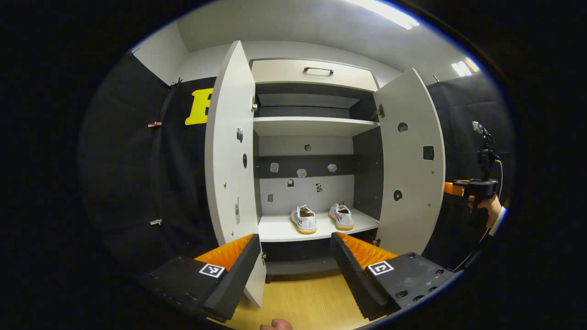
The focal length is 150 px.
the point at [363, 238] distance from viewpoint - 56.6 cm
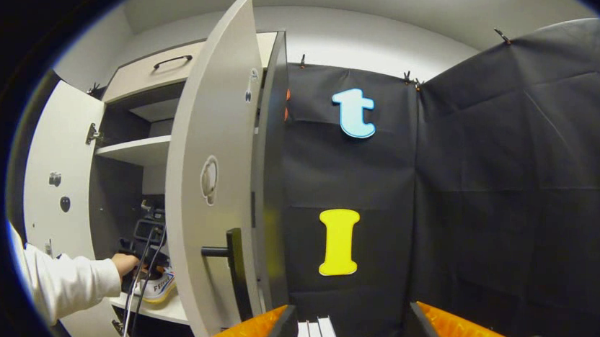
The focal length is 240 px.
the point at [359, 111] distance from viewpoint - 102.8 cm
